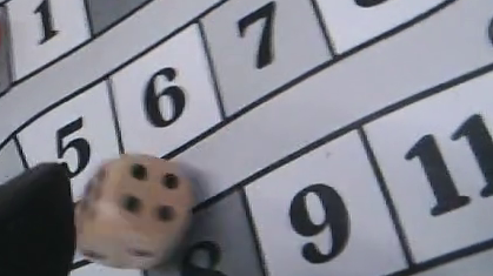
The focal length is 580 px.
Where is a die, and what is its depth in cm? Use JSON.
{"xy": [134, 207], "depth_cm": 17.9}
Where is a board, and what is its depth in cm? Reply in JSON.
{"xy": [331, 6], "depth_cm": 20.2}
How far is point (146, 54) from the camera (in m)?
0.236
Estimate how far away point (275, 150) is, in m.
0.197
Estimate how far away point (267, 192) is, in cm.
19.4
